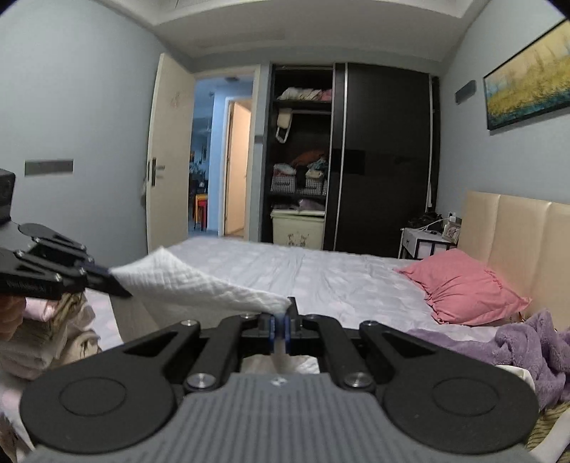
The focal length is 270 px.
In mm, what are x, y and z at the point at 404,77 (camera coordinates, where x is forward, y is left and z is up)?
(2059, -1201, 1599)

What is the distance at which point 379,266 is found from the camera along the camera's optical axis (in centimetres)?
144.7

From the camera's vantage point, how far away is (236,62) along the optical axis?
2.357 meters

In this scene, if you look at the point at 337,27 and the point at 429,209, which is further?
the point at 429,209

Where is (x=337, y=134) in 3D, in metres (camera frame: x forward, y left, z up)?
(2.361, -0.519, 1.002)

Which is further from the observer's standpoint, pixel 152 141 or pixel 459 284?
pixel 152 141

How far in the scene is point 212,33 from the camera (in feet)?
6.318

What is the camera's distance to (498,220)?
3.470ft

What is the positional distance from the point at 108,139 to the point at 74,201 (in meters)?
0.559

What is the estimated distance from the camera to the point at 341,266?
1421mm

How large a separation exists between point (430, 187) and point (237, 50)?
2.449 metres

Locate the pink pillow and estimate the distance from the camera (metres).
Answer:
(463,284), 0.882 metres

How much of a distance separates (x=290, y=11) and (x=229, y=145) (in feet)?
7.687

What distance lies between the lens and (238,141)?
3911 millimetres

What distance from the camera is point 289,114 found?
8.757 ft

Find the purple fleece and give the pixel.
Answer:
(527, 345)

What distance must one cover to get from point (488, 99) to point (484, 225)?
0.818m

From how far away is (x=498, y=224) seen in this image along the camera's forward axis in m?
1.053
